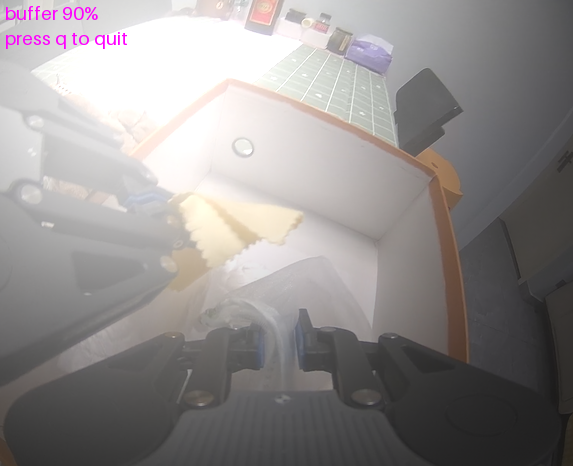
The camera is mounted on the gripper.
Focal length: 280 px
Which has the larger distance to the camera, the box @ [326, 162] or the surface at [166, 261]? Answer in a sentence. Of the box @ [326, 162] and the surface at [166, 261], the one farther from the camera is the box @ [326, 162].
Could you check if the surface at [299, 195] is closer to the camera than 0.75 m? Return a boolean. True
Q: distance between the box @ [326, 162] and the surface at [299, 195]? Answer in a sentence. In the real scene, the box @ [326, 162] and the surface at [299, 195] are separated by 0.054 m, point to point.
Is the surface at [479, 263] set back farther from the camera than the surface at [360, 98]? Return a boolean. True
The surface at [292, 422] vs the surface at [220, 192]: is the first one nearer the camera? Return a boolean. True
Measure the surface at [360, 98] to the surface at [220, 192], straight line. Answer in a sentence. The straight-line distance between the surface at [360, 98] and the surface at [220, 192] is 0.476 m.
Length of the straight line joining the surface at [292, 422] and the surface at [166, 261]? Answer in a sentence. distance from the surface at [292, 422] to the surface at [166, 261] is roughly 0.064 m
